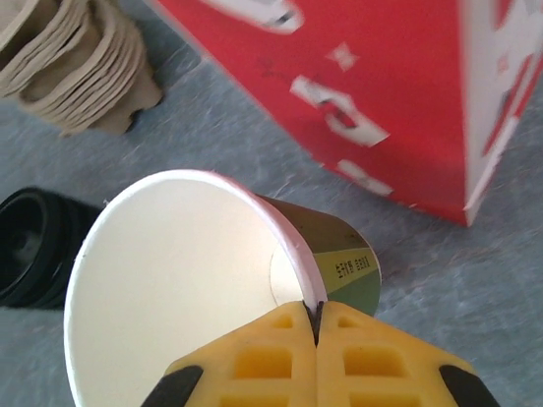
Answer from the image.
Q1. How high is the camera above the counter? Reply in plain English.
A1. The camera is at 24.5 centimetres.

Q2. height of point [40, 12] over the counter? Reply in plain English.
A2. Its height is 12.5 centimetres.

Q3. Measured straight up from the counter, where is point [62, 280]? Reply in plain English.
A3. Its height is 5.4 centimetres.

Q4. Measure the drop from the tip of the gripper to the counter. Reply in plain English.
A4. I'd estimate 15.3 centimetres.

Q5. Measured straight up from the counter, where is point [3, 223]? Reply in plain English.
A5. It's 6.6 centimetres up.

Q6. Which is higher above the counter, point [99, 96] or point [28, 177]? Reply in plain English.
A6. It's point [99, 96].

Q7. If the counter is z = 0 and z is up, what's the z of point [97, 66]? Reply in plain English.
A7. It's 8.1 centimetres up.

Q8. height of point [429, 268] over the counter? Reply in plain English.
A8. Its height is 0.0 centimetres.

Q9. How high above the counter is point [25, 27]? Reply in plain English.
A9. Its height is 12.7 centimetres.

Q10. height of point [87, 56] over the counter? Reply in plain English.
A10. Its height is 8.8 centimetres.

